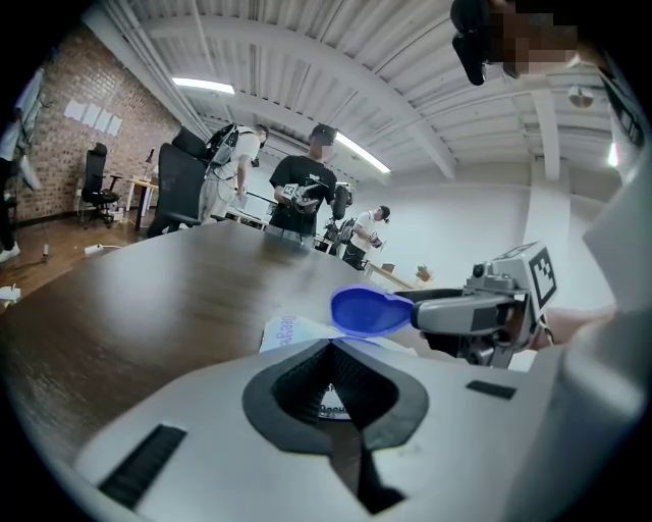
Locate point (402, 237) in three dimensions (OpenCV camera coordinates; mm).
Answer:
(1512, -474, 2845)

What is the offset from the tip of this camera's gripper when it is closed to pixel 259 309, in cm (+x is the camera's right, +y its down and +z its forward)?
(-10.5, 1.7, 9.7)

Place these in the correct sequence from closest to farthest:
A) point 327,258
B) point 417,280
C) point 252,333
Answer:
1. point 252,333
2. point 327,258
3. point 417,280

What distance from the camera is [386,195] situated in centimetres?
342.0

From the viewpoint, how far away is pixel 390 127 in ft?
6.299

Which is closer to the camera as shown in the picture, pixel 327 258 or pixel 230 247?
pixel 230 247

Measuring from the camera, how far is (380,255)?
3268 mm

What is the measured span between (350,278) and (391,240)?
2.809 m

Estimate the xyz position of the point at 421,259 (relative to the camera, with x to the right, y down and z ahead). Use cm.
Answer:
(163.4, -2.5, 241.1)

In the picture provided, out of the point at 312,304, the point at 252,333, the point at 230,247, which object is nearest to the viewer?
the point at 252,333

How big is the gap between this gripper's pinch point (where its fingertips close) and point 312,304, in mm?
183

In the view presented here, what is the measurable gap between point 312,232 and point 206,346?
97.9 cm

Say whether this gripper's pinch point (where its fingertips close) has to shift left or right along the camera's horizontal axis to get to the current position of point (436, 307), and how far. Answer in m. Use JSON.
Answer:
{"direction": "right", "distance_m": 0.077}

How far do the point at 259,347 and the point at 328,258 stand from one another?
775mm

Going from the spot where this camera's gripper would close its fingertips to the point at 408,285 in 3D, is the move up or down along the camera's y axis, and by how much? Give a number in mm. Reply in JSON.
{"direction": "down", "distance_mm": 209}

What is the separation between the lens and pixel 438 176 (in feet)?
7.379

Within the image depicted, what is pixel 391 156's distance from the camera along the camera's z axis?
2.698 meters

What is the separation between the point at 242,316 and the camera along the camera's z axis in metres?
0.177

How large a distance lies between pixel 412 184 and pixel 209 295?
3.649 m

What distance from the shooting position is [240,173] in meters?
1.242

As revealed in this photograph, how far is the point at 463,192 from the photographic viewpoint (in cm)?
184.7

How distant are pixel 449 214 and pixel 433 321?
2842 mm

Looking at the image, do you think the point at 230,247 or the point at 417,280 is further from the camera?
the point at 417,280

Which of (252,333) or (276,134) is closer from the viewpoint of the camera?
(252,333)

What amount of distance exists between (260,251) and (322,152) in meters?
0.851

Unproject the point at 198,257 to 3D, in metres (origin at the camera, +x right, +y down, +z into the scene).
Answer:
(-0.256, -0.007, 0.254)

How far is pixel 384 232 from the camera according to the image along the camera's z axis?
3.291 meters
